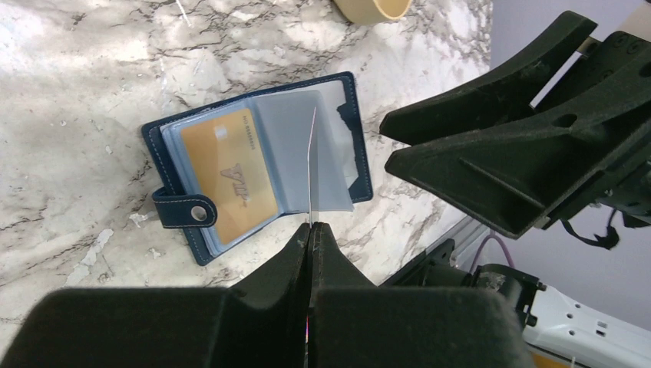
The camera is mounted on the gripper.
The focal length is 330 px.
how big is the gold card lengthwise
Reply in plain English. I'd say 84 mm.
